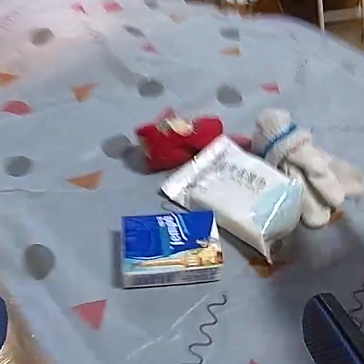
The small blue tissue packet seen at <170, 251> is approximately 3.0 inches in width.
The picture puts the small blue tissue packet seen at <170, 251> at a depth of 11.3 inches.
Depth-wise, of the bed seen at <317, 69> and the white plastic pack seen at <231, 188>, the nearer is the white plastic pack.
